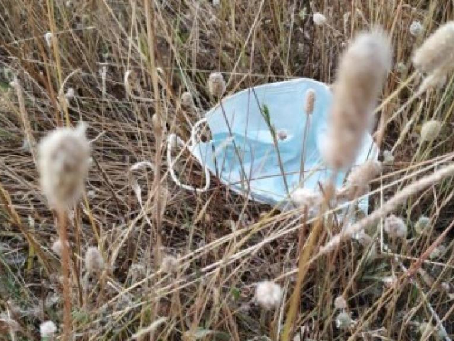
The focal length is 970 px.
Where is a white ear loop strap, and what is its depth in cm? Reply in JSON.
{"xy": [172, 161], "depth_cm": 74.5}
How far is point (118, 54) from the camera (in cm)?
92.4
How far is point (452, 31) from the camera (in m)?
0.445
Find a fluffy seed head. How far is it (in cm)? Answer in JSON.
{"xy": [356, 96], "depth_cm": 34.0}
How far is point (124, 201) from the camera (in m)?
0.752
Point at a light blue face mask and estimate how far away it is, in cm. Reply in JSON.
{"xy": [260, 142], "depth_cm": 86.7}
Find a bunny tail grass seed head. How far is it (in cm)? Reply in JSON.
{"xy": [396, 202], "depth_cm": 45.9}
